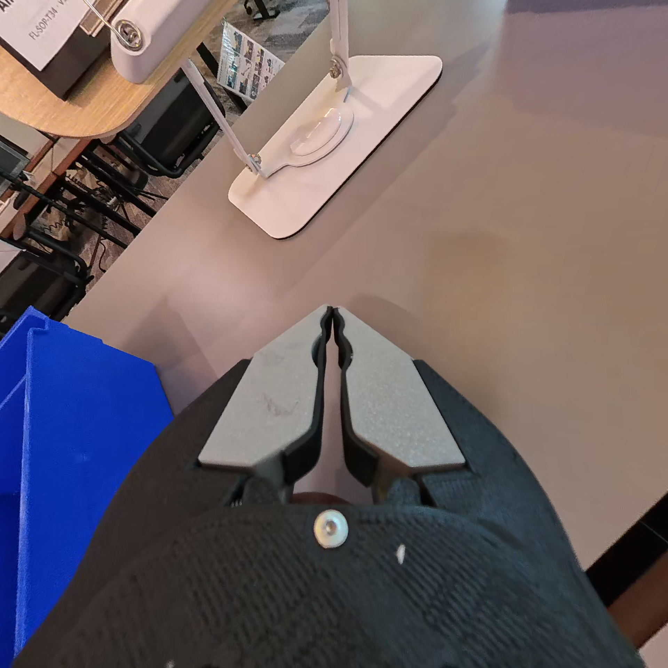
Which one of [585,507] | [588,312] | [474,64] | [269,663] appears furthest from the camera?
[474,64]

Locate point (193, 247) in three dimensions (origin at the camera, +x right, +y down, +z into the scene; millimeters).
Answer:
(-174, -107, 347)

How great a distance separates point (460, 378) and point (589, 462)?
2.36 inches

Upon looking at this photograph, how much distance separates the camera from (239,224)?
0.317m

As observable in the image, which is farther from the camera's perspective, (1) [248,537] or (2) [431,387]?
(2) [431,387]

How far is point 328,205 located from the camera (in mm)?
258

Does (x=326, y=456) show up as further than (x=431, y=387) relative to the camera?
Yes

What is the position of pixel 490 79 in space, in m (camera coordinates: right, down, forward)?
(0.125, -0.203, 0.224)

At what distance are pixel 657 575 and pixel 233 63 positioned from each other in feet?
8.082

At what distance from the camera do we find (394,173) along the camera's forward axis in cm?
23.4

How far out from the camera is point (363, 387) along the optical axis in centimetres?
8.5

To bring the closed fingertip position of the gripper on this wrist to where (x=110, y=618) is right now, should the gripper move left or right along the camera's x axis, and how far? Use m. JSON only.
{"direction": "left", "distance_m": 0.032}

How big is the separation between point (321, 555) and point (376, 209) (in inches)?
9.11

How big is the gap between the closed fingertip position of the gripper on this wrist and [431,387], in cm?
8.0

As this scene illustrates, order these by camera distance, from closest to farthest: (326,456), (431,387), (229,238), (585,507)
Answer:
(431,387)
(585,507)
(326,456)
(229,238)

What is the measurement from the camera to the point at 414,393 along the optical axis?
83mm

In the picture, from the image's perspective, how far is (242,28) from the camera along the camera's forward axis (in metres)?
3.432

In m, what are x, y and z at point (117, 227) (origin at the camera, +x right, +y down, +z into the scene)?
(-2.128, -1.053, 2.758)

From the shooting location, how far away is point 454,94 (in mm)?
237

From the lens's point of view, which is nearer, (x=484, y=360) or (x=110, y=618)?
(x=110, y=618)

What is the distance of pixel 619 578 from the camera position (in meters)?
0.104

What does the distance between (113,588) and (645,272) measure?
21.3cm

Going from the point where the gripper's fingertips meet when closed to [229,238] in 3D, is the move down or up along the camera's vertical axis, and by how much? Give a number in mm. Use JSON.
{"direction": "up", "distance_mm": 92}

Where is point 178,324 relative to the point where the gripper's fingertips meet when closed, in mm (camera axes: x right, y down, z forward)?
(-165, 5, 145)

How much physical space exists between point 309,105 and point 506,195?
27.8cm

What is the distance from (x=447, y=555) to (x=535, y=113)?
0.878 ft

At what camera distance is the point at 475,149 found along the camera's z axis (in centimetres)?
20.5
